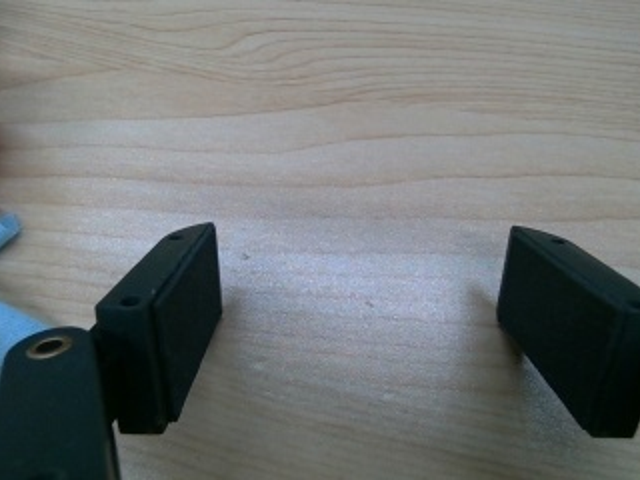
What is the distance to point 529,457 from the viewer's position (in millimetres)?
88

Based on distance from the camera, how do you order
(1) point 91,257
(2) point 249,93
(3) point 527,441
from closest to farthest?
(3) point 527,441 → (1) point 91,257 → (2) point 249,93

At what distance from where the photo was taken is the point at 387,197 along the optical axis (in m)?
0.118

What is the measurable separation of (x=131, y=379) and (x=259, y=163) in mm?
75

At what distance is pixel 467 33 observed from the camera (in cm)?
15.2

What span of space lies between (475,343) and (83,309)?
0.304ft

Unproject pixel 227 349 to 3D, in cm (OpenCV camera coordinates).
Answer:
(-2.1, 2.5, 9.9)

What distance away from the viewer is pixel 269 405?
0.093 m

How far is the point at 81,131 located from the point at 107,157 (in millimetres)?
14

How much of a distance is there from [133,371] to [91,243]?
0.061m

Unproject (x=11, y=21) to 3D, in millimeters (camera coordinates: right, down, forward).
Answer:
(-110, -78, 155)

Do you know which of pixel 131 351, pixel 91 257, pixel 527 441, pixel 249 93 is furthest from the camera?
pixel 249 93

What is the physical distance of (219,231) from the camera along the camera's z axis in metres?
0.114

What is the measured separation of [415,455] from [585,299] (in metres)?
0.046

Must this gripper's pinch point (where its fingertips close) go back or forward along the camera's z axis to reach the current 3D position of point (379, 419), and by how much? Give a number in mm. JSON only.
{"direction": "back", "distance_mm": 20}

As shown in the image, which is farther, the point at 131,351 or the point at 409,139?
the point at 409,139

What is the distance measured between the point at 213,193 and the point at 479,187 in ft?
0.241

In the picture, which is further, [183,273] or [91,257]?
[91,257]

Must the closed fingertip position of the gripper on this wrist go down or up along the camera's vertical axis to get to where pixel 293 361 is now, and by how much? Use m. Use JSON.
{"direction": "down", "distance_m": 0.019}

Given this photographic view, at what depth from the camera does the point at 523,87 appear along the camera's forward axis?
0.139 m

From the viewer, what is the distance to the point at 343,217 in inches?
4.55

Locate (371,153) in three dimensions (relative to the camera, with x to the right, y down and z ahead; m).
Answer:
(0.015, -0.025, 0.126)

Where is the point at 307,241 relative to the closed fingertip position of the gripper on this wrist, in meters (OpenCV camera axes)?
(-0.013, -0.008, 0.000)

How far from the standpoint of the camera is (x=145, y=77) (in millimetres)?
141

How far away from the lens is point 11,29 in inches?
6.01

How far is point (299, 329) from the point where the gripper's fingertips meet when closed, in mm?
22

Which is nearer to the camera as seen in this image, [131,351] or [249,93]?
[131,351]
